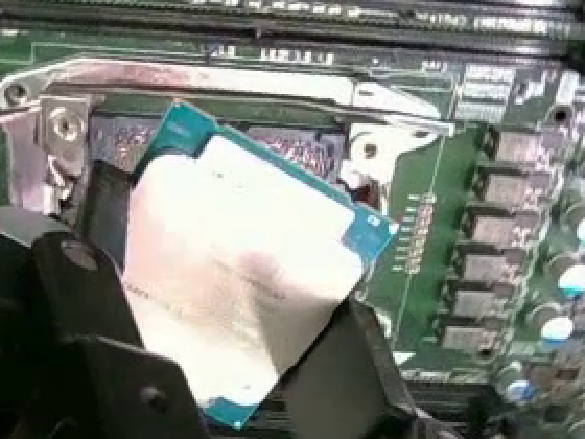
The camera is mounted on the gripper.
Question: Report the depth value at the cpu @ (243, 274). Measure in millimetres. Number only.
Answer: 147

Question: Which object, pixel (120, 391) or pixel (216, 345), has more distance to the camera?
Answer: pixel (216, 345)

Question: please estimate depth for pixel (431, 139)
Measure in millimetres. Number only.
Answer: 205

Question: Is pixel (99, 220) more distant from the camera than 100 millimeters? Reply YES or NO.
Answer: YES

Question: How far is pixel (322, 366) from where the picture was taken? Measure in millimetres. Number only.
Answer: 149

